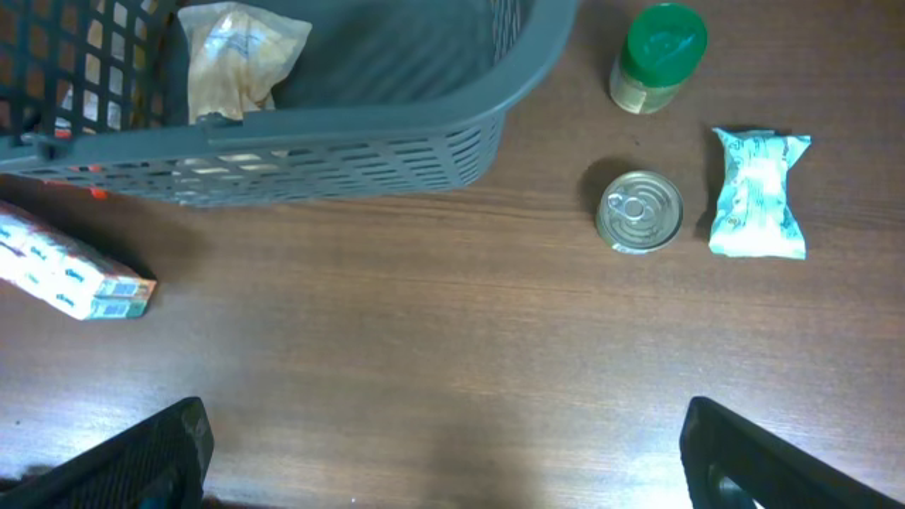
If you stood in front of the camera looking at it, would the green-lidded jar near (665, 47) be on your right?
No.

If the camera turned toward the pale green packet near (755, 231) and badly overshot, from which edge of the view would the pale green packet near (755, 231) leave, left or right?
Left.

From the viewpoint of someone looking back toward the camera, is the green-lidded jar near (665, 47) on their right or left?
Left.

